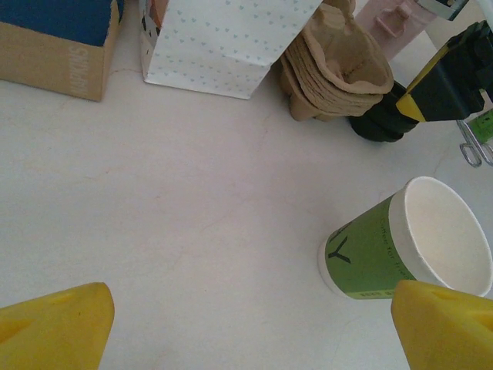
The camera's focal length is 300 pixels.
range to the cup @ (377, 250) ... 8.4 inches.
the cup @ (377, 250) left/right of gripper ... Right.
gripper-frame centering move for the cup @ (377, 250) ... Right by 3.5 inches and down by 2.5 inches.
